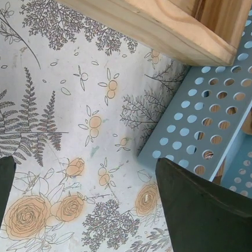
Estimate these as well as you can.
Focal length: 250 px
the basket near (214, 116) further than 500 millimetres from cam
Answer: no
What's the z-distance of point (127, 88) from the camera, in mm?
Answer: 239
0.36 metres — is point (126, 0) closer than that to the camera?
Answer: yes
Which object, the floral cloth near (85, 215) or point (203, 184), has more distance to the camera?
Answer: floral cloth near (85, 215)
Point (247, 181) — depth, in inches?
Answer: 15.2
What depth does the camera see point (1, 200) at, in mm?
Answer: 119
